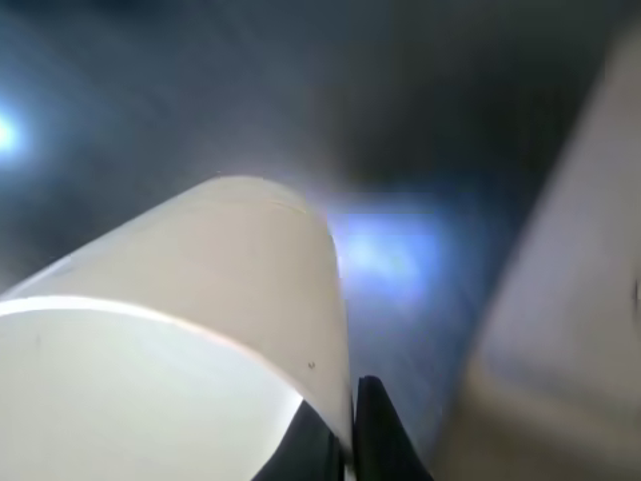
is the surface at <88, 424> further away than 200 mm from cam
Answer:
no
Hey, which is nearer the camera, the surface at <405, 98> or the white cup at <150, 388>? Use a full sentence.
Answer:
Of the white cup at <150, 388> and the surface at <405, 98>, the one nearer the lens is the white cup at <150, 388>.
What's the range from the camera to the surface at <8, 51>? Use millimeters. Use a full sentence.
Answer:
The z-distance from the camera to the surface at <8, 51> is 264 mm.
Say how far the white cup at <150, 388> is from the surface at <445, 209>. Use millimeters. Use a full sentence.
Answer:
The white cup at <150, 388> and the surface at <445, 209> sit about 171 mm from each other.
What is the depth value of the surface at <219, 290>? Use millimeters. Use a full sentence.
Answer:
The picture puts the surface at <219, 290> at a depth of 69 mm.
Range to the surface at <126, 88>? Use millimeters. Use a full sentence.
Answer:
The distance between the camera and the surface at <126, 88> comes out to 254 mm.
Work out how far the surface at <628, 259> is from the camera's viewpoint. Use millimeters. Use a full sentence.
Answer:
From the lens, the surface at <628, 259> is about 216 mm away.
